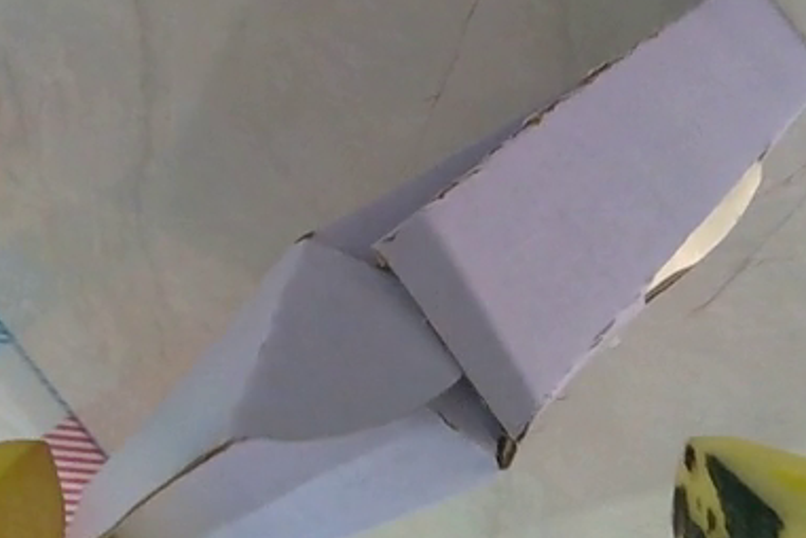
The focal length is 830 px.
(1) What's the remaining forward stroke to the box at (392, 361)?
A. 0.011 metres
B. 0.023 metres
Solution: A.
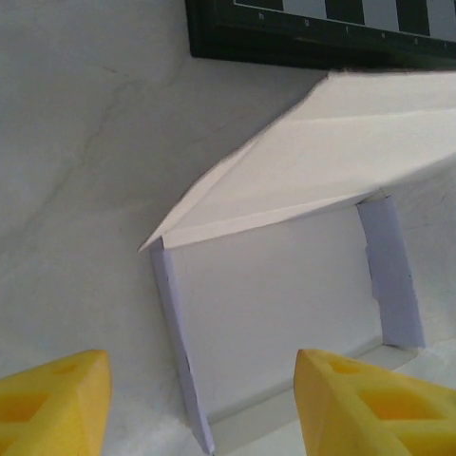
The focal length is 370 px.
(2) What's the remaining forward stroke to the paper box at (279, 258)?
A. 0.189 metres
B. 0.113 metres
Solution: A.
